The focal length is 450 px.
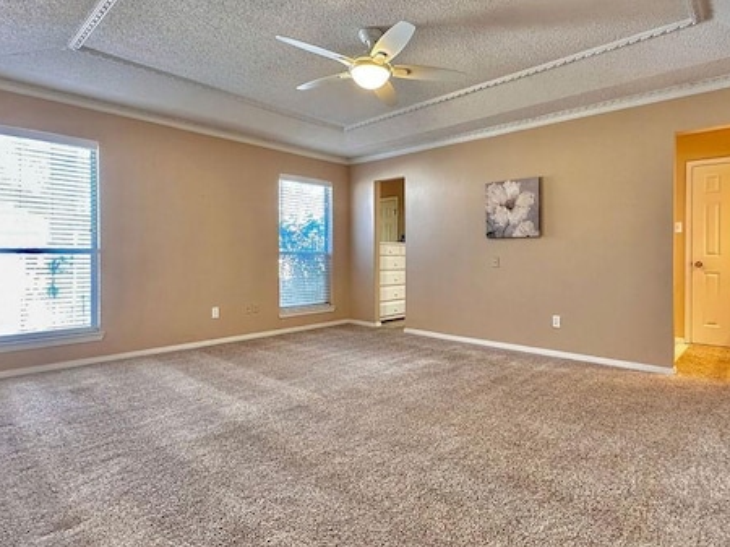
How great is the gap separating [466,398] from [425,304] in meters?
2.58

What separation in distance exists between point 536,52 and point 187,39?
101 inches

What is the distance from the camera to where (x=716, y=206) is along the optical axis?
4690 mm

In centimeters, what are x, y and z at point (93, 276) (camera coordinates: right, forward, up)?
(-257, 458, -3)

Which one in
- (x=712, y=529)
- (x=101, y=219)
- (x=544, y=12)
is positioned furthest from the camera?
(x=101, y=219)

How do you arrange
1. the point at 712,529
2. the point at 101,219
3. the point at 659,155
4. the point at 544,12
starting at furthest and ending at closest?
the point at 101,219
the point at 659,155
the point at 544,12
the point at 712,529

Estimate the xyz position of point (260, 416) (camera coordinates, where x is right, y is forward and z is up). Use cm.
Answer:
(-66, 300, -93)

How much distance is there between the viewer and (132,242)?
4.78 metres

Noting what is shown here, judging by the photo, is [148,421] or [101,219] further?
[101,219]

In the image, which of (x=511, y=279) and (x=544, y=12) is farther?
(x=511, y=279)

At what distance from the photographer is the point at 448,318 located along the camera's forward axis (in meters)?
5.50

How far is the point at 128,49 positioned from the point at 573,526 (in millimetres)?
4080

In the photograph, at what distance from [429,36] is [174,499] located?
10.3 ft

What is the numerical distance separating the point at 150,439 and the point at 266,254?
341 cm

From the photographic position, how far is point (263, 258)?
19.2 ft

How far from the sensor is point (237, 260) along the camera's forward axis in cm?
560

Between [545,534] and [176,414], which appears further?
[176,414]

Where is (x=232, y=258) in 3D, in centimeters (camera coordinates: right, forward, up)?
(-155, 556, 18)

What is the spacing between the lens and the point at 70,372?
4234 mm

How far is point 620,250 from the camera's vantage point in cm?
400

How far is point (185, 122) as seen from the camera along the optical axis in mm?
5100

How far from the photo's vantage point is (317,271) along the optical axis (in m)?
6.54

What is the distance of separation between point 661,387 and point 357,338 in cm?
331
